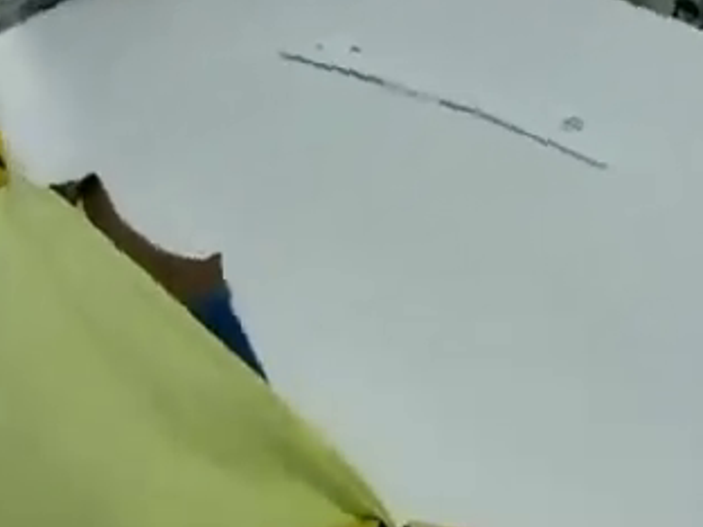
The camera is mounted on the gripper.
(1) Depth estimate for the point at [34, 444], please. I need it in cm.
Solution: 14.2 cm
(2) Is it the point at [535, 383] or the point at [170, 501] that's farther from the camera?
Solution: the point at [535, 383]
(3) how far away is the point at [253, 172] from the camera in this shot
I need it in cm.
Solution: 25.5 cm
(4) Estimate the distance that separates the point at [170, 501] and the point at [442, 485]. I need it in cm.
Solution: 8.1 cm
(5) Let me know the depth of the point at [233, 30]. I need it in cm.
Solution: 50.1 cm
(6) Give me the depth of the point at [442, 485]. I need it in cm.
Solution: 12.4 cm
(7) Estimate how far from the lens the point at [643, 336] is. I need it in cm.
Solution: 15.4 cm
